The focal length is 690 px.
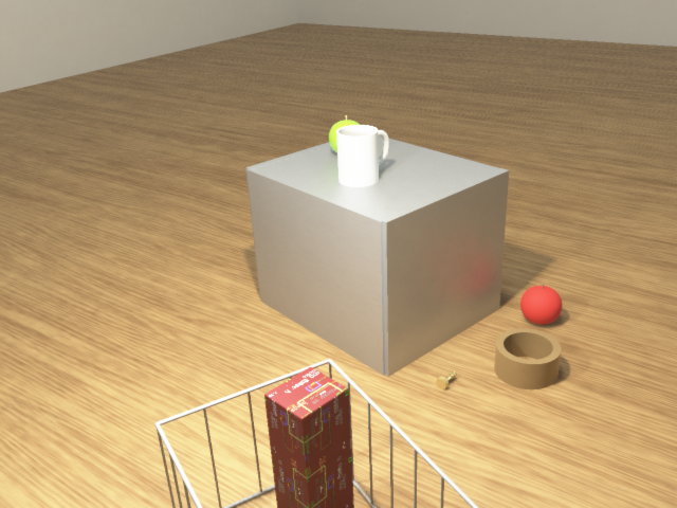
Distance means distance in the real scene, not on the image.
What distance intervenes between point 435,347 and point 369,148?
35.6cm

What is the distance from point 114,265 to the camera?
1.514 metres

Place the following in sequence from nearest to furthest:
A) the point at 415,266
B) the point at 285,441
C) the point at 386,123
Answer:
the point at 285,441 → the point at 415,266 → the point at 386,123

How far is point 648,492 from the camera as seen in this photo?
0.871 meters

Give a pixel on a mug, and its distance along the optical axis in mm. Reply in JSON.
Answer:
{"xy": [360, 155], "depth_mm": 1096}

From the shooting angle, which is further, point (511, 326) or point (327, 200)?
point (511, 326)

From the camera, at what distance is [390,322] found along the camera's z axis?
42.07 inches

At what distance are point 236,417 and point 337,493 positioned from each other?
0.902ft

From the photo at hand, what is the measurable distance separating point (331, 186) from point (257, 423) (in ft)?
1.287

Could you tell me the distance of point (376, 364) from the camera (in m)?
1.119

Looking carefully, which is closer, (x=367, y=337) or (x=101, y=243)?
(x=367, y=337)

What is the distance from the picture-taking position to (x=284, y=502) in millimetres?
820

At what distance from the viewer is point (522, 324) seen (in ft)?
4.036

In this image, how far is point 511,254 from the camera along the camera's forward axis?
147.5cm

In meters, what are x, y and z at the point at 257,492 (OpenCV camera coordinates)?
(-0.105, 0.309, 0.893)

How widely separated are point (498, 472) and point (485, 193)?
44.7 cm

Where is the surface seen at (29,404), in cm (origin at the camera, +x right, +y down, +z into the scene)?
(-48.8, 23.8, 108.6)

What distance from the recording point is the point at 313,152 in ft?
4.229
